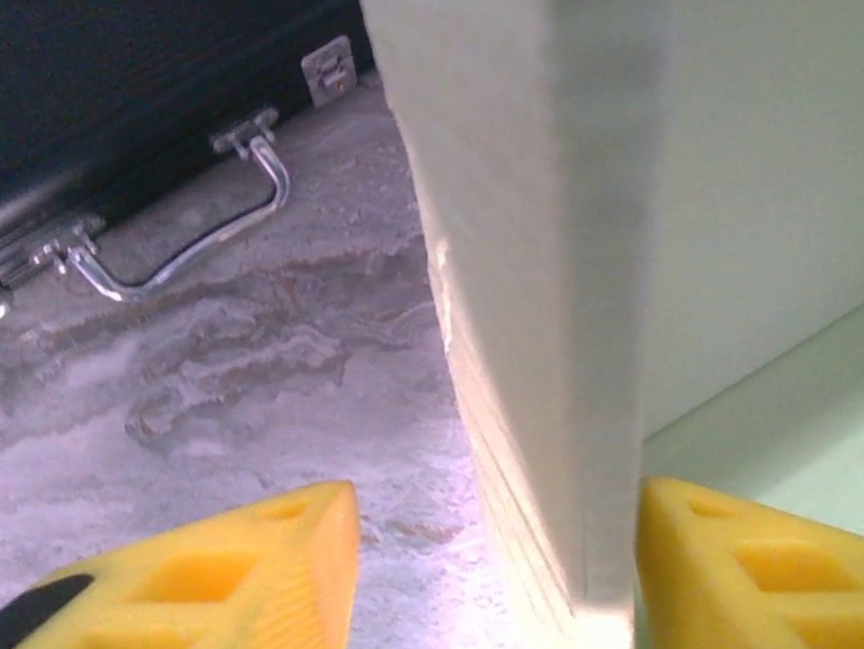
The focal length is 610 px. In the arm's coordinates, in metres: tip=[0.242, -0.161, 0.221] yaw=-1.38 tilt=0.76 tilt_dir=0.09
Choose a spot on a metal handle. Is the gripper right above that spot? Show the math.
Metal handle: pixel (219, 237)
Spot straight below the gripper: (454, 490)
Gap right in the image ≈ -0.119 m
Gap up in the image ≈ 0.120 m
Image right, in the arm's axes = (cos(yaw), sin(yaw)) = (cos(-1.38), sin(-1.38)) = (0.190, -0.982)
Image up, in the arm's axes = (-sin(yaw), cos(yaw)) = (0.982, 0.190)
Move = gap right × image right + gap up × image up = -0.119 × (0.190, -0.982) + 0.120 × (0.982, 0.190) = (0.095, 0.140) m
Target = tip + move = (0.242, -0.161) + (0.095, 0.140) = (0.337, -0.021) m
Length of the move = √(0.095² + 0.140²) = 0.169 m
Lined up (within 0.02 m)? 0.169 ≥ 0.02, so no
